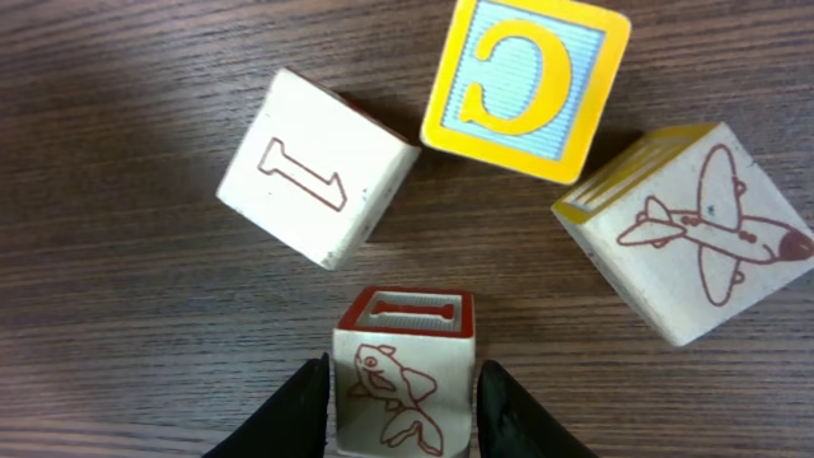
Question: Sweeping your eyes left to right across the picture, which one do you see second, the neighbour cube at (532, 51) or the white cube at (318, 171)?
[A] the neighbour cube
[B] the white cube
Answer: [A] the neighbour cube

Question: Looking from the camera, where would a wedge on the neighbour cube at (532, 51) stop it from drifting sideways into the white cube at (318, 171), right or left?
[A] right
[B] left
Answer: [B] left

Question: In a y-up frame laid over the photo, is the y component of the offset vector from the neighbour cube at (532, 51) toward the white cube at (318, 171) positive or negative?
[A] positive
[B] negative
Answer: [B] negative

